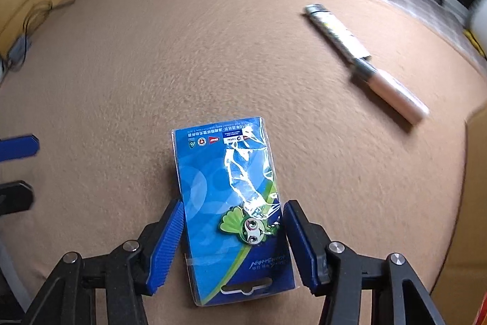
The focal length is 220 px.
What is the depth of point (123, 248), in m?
0.073
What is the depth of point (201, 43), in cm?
18.7
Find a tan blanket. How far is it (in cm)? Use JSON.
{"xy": [161, 62], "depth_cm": 18.6}
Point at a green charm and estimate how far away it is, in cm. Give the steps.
Location: (235, 223)
Edges: (222, 216), (268, 235)
Size in the image = sqrt((268 - 222)**2 + (235 - 216)**2) = 50 px
True size ~ 2.7 cm
Distance = focal length * true size / size in the image = 220 * 2.7 / 50 = 11.9 cm
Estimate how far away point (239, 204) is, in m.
0.117
